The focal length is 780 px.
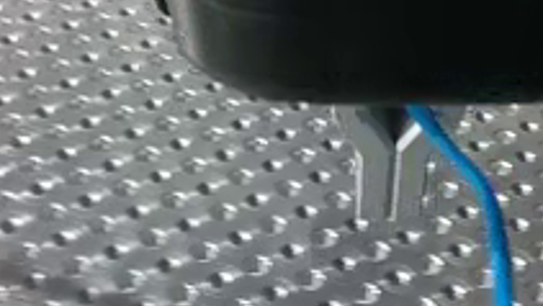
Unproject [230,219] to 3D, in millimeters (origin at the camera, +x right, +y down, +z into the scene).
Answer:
(-16, 25, 299)

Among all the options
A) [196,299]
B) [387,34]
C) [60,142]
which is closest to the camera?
[387,34]

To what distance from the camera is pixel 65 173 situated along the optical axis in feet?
1.035

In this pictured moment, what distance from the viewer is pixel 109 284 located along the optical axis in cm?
27.8

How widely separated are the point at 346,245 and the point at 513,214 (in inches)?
2.73

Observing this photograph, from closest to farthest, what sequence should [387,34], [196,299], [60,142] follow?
[387,34] < [196,299] < [60,142]

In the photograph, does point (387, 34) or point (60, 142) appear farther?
point (60, 142)

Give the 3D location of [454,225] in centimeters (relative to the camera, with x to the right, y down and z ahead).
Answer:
(7.1, 2.8, 29.9)

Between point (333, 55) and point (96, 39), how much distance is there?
307 millimetres

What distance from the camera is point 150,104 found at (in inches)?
13.74

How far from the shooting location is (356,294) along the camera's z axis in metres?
0.277

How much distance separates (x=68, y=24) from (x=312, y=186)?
157mm

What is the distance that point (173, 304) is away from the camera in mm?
272

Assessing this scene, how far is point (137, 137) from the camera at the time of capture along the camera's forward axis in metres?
0.331

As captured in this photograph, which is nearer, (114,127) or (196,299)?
(196,299)

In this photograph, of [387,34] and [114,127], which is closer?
[387,34]

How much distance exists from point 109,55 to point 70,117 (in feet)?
0.145

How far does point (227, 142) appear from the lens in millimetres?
331

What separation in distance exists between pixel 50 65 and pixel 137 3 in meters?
0.061

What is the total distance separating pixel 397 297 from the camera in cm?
27.5

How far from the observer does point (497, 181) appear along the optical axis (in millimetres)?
316

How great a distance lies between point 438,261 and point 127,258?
4.48 inches

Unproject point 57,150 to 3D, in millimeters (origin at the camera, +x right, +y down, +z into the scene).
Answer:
(-86, -1, 325)
